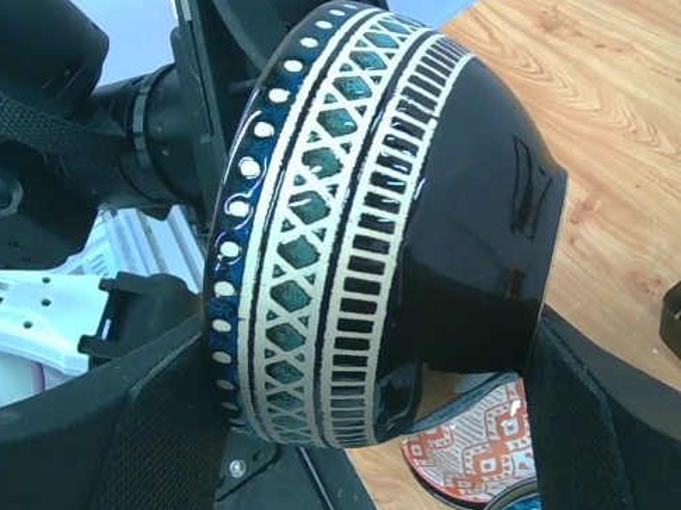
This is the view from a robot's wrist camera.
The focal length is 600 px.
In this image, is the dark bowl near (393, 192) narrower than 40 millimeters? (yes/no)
No.

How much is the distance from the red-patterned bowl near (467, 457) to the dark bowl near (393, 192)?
Roughly 340 millimeters.

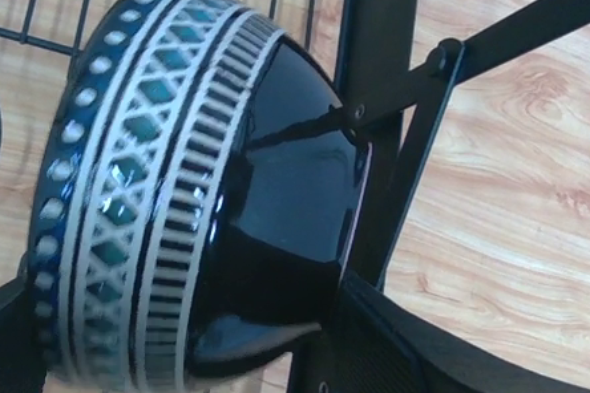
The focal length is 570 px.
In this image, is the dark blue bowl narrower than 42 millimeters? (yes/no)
No.

